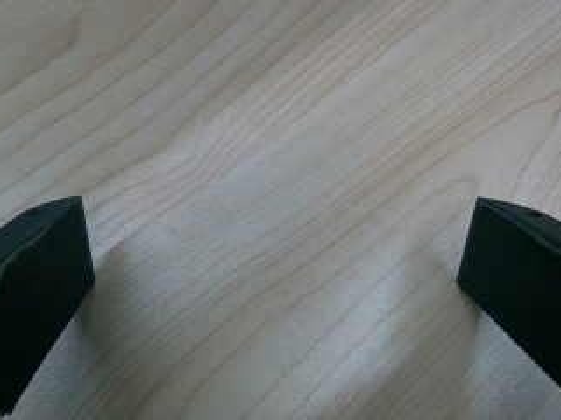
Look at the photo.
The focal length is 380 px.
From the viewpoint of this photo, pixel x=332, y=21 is fourteen centimetres away.
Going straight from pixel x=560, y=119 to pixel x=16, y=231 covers sixteen centimetres.
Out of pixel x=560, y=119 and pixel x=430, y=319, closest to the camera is pixel x=430, y=319.
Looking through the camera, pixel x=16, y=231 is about seven centimetres away.
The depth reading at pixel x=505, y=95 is thirteen centimetres.
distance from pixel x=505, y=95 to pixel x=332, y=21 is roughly six centimetres
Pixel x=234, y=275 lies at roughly ten centimetres from the camera.
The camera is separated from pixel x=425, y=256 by eleven centimetres.
